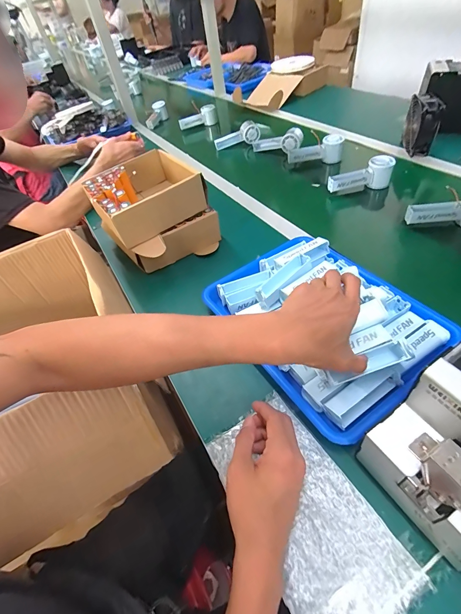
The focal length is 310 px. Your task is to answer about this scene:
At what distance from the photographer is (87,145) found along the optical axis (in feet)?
3.32

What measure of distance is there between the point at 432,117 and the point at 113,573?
1098 mm

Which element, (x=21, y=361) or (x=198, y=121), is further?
(x=198, y=121)

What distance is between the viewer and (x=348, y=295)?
0.36 metres

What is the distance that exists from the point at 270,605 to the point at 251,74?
6.073ft

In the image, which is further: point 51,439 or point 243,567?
point 51,439

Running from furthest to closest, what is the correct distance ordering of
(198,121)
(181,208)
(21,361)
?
1. (198,121)
2. (181,208)
3. (21,361)

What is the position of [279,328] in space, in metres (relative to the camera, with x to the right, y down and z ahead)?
(0.050, 0.022, 0.309)

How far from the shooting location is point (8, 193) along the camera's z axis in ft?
2.46

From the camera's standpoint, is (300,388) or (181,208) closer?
(300,388)

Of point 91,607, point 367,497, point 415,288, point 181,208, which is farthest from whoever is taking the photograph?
point 415,288

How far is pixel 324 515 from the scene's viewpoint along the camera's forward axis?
1.070 ft

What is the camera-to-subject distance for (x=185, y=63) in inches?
74.61

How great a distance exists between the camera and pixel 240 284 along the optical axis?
539mm

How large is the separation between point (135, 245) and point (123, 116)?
3.359 ft

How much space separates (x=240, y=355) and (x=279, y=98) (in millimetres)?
1201

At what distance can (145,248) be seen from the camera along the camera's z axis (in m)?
0.58

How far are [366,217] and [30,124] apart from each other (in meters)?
1.58

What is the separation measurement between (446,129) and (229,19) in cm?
144.3

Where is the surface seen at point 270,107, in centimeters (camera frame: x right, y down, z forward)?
(15.2, -76.2, 117.1)

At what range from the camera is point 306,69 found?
119.8 cm

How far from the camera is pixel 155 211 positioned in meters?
0.55

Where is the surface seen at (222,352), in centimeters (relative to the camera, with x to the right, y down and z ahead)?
(-0.8, 4.5, 30.0)
